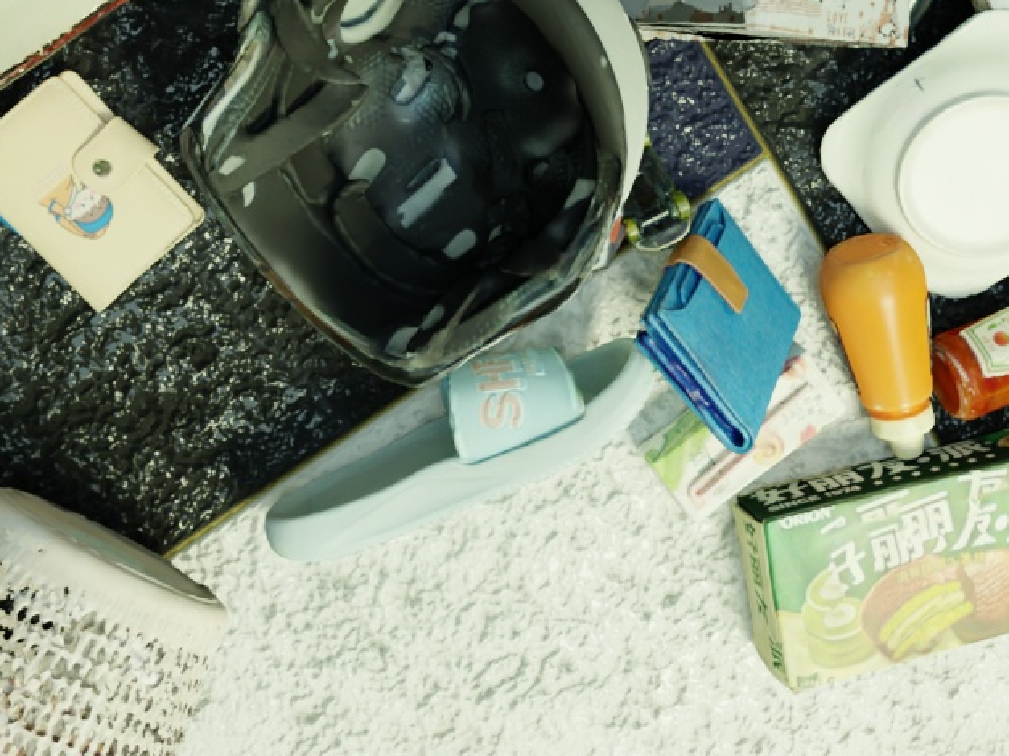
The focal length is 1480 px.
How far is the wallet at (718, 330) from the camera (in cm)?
88.1
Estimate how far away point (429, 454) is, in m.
0.820
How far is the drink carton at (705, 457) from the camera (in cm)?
92.8
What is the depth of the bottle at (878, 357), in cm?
94.3
